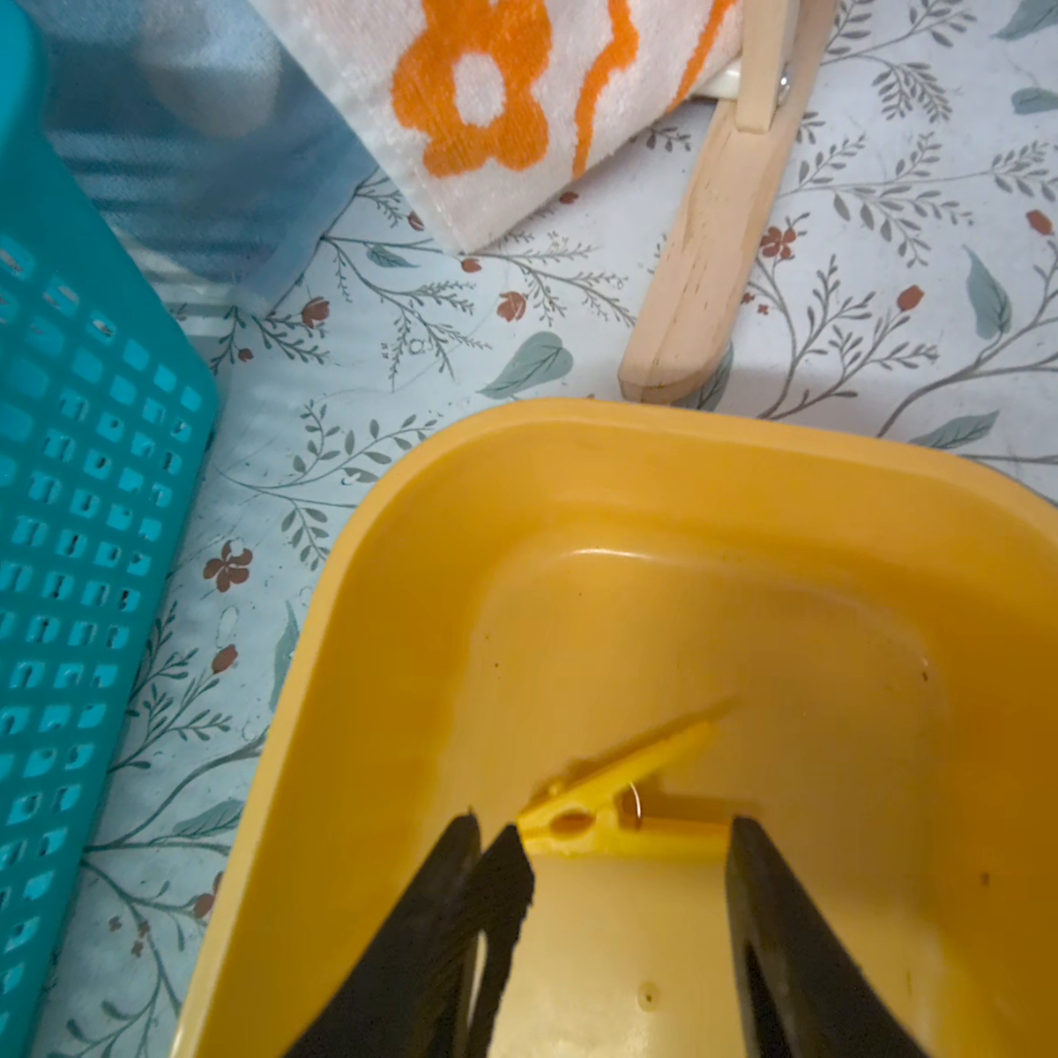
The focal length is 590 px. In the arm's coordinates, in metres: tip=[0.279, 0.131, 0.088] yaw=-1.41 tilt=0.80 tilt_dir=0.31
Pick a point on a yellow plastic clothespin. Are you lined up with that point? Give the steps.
Yellow plastic clothespin: at (589, 817)
Spot straight below the gripper: (644, 807)
Offset right in the image ≈ -0.015 m
Offset up in the image ≈ -0.003 m
Image right, in the arm's axes = (cos(yaw), sin(yaw)) = (cos(-1.41), sin(-1.41)) = (0.160, -0.987)
Image up, in the arm's axes = (-sin(yaw), cos(yaw)) = (0.987, 0.160)
Move = offset right * image right + offset up * image up = -0.015 * (0.160, -0.987) + (-0.003) * (0.987, 0.160) = (-0.005, 0.014) m
New position = tip + move = (0.279, 0.131) + (-0.005, 0.014) = (0.274, 0.145) m
Distance to move = sqrt((-0.005)^2 + 0.014^2) = 0.015 m
Lined up (within 0.02 m)? 0.015 < 0.02, so yes
